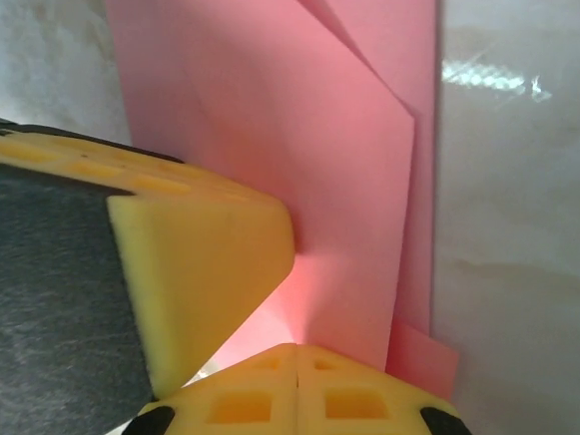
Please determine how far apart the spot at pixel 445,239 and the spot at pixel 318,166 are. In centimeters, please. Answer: Approx. 2.9 cm
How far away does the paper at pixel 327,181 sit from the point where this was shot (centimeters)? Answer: Approx. 8.2 cm
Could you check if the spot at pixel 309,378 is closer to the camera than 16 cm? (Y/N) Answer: Y
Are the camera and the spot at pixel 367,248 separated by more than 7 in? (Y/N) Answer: N
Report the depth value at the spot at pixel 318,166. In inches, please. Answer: Approx. 3.2 in
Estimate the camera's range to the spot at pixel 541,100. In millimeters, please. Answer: Approx. 56 mm
